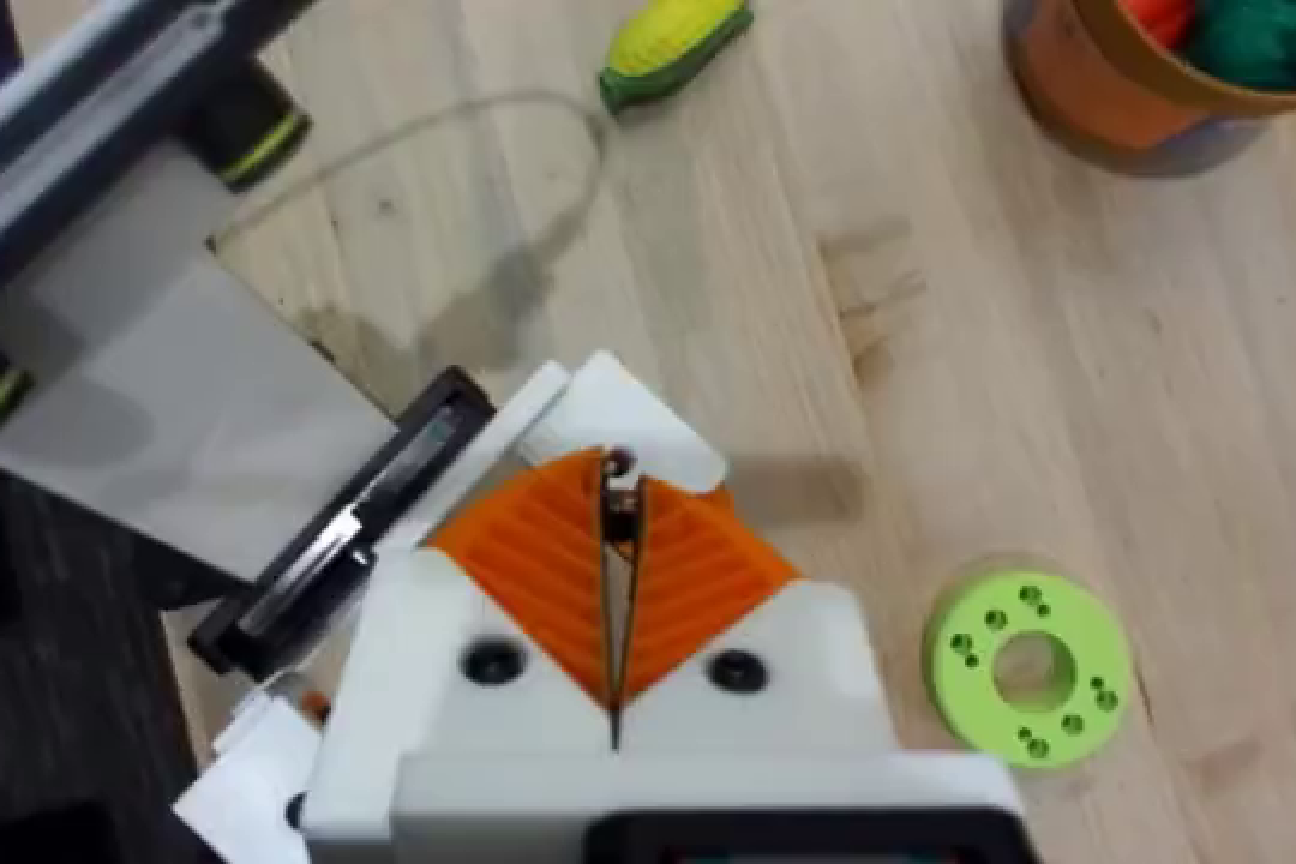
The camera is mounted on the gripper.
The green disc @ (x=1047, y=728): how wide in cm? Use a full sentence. Measured across, the green disc @ (x=1047, y=728) comes to 9.2 cm.
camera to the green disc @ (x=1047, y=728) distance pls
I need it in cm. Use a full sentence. Measured from the camera, the green disc @ (x=1047, y=728) is 39.8 cm away.
